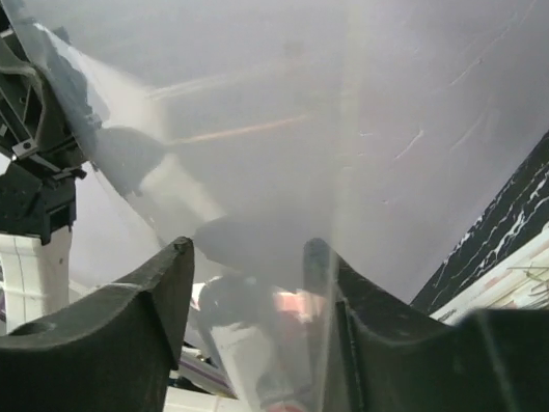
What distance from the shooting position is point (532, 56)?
0.59 m

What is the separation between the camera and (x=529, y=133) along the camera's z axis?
0.63 m

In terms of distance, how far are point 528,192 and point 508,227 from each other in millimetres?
52

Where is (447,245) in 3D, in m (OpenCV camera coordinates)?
(0.271, 0.061, 0.708)

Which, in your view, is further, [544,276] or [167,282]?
[544,276]

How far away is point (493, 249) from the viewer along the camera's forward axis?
0.59 metres

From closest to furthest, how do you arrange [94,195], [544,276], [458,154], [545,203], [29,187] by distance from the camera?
[29,187]
[544,276]
[545,203]
[458,154]
[94,195]

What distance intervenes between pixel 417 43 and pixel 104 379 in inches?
25.36

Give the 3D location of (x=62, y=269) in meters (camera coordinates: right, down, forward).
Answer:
(-0.224, 0.067, 0.474)

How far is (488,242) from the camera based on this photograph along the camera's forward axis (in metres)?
0.61

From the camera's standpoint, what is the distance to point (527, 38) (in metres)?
0.59

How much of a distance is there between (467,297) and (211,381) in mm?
451

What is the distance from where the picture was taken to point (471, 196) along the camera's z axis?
2.210ft

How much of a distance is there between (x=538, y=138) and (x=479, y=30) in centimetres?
17.2

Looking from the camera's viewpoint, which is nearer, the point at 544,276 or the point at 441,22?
the point at 544,276

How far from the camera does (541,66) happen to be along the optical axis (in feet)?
1.96

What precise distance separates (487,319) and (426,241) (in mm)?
717

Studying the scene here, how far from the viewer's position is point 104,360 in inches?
2.48

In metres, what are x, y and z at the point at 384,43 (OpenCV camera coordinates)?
(0.153, -0.228, 0.623)

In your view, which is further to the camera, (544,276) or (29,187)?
(544,276)

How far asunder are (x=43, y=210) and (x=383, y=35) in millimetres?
484

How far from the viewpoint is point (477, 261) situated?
61.4 cm

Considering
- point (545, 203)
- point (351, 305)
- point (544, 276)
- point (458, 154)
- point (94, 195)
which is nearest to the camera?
point (351, 305)
